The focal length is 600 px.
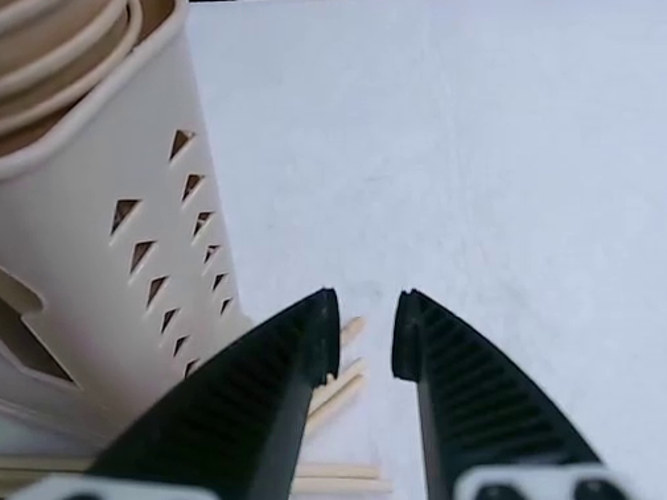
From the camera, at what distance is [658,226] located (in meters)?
0.29

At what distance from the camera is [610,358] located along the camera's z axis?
0.836 ft

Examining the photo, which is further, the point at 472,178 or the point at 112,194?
the point at 472,178

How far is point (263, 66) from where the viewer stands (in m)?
0.37

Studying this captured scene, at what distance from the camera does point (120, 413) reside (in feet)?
0.65

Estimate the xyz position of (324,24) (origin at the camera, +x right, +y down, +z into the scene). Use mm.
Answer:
(-6, -147, 386)

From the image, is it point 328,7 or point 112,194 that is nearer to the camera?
point 112,194

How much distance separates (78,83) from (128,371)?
0.302 feet

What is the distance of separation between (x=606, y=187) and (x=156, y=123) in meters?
0.24

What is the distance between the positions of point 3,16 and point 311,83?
0.27 metres

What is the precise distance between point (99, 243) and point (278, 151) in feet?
0.65

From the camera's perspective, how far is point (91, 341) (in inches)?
6.29

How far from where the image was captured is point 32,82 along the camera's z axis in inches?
4.24

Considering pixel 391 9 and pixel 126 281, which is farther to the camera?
pixel 391 9

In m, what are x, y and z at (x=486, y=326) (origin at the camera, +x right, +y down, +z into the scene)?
(0.068, 0.034, 0.266)

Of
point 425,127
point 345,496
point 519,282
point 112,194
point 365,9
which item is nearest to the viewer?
point 112,194

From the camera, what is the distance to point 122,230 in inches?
5.66

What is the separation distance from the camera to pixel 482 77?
35.3 centimetres

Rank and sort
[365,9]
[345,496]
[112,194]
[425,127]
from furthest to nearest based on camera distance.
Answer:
1. [365,9]
2. [425,127]
3. [345,496]
4. [112,194]

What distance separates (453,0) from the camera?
1.293 ft

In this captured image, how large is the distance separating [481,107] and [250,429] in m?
0.29

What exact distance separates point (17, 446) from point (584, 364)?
9.12 inches

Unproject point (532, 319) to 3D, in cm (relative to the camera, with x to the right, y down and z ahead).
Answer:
(8.9, 3.1, 26.6)
